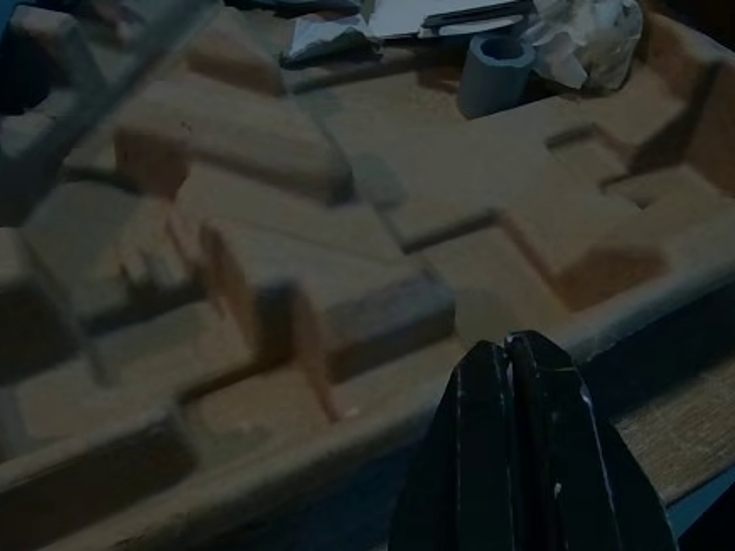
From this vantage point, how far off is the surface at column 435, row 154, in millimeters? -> 263 mm.
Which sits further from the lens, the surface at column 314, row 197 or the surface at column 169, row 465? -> The surface at column 314, row 197.
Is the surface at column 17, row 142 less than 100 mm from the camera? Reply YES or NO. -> NO.
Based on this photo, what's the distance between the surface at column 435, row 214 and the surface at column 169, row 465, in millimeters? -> 120 mm.
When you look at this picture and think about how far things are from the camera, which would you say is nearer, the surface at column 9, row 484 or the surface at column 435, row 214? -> The surface at column 9, row 484.
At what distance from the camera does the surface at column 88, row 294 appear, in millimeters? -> 211 mm.
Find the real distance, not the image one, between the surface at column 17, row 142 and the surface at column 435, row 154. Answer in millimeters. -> 143 mm.
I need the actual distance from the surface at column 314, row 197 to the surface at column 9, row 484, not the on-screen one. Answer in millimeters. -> 115 mm.
